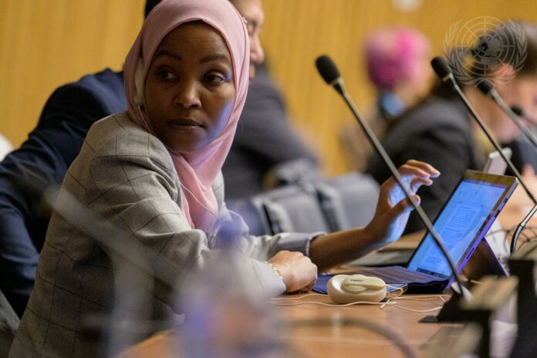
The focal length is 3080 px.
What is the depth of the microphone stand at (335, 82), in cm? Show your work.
Edge pixels: (318, 56), (466, 298)
Physical size ≈ 34.3 cm
Size in pixels = sqrt((466 - 318)^2 + (298 - 56)^2) = 284 px
Depth = focal length * physical size / size in pixels = 3080 * 34.3 / 284 = 372.0 cm
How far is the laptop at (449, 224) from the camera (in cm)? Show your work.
Edge pixels: (507, 175), (399, 284)
Physical size ≈ 19.2 cm
Size in pixels = sqrt((507 - 399)^2 + (284 - 175)^2) = 153 px
Depth = focal length * physical size / size in pixels = 3080 * 19.2 / 153 = 386.5 cm
